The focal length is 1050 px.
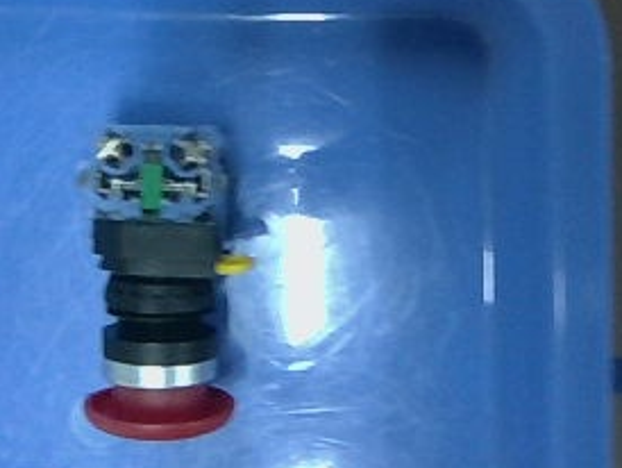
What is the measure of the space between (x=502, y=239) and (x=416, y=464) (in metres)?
0.058

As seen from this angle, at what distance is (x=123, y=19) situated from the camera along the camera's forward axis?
9.78 inches

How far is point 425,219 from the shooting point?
0.252 metres

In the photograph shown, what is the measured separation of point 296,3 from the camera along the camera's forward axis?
24.3 cm

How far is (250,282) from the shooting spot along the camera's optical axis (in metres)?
0.257

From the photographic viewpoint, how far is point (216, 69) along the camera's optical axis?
0.249m

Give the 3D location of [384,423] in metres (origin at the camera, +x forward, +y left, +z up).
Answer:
(0.261, -0.018, -0.045)

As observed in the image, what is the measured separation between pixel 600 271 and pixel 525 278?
18 millimetres

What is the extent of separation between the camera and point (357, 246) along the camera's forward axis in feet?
0.833

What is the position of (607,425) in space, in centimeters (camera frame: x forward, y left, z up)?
(24.0, -6.5, -4.2)

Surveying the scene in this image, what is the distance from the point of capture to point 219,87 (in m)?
0.249

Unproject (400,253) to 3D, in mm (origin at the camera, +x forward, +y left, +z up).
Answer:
(254, -21, -4)

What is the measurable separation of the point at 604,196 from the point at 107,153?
11.4 centimetres

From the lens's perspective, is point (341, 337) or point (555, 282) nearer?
point (555, 282)

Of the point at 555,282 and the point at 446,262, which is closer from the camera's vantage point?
the point at 555,282

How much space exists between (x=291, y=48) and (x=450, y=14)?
0.038 m

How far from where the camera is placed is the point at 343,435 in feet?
0.859

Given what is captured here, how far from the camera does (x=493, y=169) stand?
25.0 centimetres

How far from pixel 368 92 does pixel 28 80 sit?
8.3 cm

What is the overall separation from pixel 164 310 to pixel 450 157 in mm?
76
